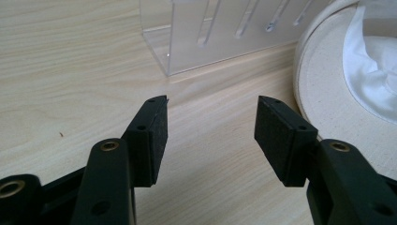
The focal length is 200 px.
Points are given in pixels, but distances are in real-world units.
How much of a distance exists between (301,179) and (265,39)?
0.544ft

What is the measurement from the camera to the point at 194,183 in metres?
0.14

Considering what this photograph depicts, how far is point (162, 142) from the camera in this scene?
95 mm

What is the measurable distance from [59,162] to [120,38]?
0.404 feet

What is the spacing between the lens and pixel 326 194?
0.07 m

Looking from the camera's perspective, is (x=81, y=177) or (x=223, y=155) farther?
(x=223, y=155)

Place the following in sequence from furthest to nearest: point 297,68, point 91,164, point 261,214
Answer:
point 297,68 > point 261,214 > point 91,164

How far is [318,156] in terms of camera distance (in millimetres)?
72

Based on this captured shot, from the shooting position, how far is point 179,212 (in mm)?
124

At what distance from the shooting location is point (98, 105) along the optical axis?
0.15 meters

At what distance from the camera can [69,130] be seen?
138 mm

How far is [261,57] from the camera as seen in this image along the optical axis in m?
0.22

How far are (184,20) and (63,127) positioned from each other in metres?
0.11

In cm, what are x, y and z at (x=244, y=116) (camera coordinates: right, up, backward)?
(3.9, -0.3, -17.1)

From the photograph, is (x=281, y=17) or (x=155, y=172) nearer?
(x=155, y=172)

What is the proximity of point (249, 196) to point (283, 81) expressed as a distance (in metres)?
0.12

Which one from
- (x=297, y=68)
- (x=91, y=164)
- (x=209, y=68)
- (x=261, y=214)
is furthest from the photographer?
(x=209, y=68)

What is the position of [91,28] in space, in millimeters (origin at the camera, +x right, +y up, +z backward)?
(-104, 81, -195)

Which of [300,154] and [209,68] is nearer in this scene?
[300,154]

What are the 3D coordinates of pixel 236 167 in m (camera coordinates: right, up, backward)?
(0.027, -0.039, -0.146)

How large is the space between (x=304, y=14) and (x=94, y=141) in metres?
0.22

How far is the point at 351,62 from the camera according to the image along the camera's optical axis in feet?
0.60

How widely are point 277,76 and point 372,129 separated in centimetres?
9.0
